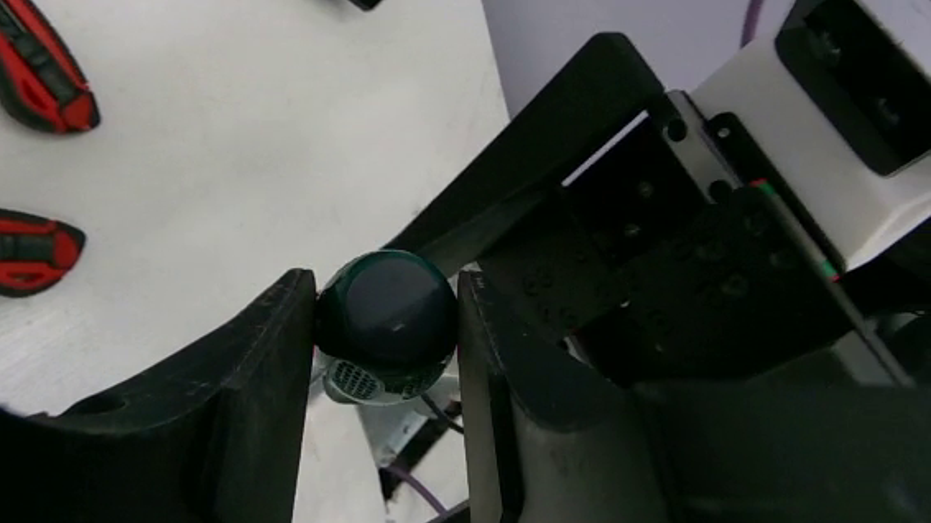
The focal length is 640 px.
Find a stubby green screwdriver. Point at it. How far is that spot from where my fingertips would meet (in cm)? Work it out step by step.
Where the fingertips would meet: at (383, 283), depth ≈ 14.9 cm
Stubby green screwdriver: at (385, 311), depth ≈ 13.2 cm
Forward = object depth - fingertip depth = 13.2 - 14.9 = -1.7 cm
Right of the fingertips ≈ 0.1 cm
Down from the fingertips ≈ 0.4 cm
Total distance = √(forward² + right² + down²) = √((-1.7)² + 0.1² + 0.4²) = 1.7 cm
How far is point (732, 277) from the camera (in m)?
0.160
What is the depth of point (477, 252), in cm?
19.8
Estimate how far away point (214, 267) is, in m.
0.397
